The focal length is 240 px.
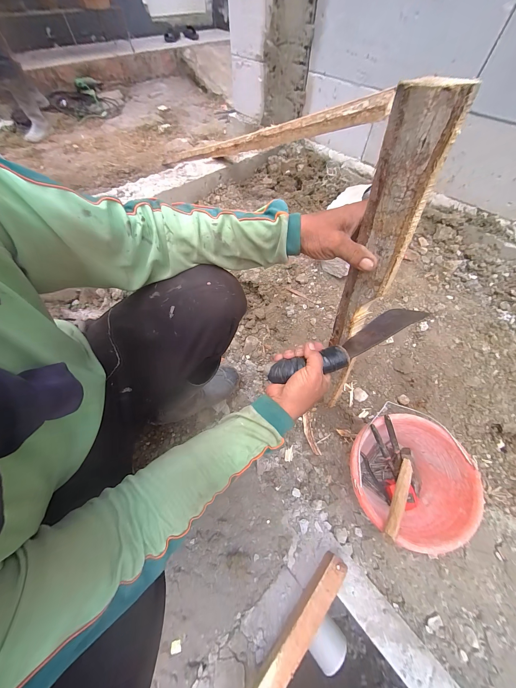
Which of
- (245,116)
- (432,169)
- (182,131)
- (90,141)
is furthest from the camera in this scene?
(182,131)

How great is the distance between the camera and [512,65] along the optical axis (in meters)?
0.593

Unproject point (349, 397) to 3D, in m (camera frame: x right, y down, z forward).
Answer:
(0.274, 0.160, 0.708)

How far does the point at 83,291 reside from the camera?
89.6 cm

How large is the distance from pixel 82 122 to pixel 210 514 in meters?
2.668

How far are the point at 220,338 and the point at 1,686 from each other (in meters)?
0.340

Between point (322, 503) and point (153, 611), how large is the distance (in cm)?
43.6

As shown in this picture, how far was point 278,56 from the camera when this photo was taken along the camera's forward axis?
3.074 ft

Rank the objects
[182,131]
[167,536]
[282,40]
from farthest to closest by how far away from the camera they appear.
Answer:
1. [182,131]
2. [282,40]
3. [167,536]

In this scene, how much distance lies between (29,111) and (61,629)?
8.695ft

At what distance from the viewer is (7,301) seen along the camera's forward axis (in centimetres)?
20.9

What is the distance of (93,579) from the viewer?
0.714 ft

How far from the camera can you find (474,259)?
766mm

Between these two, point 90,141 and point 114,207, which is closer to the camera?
point 114,207

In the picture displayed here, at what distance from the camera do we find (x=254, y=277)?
0.810 meters

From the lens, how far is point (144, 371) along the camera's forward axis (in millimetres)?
378

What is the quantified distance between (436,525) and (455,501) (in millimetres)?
68

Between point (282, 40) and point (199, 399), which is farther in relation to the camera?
point (282, 40)

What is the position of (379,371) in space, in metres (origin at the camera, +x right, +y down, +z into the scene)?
(0.357, 0.082, 0.694)

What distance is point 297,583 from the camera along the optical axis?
519mm

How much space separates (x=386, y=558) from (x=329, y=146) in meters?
1.413

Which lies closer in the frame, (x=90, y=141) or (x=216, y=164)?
(x=216, y=164)

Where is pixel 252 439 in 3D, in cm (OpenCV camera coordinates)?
(-0.7, 13.2, 32.6)
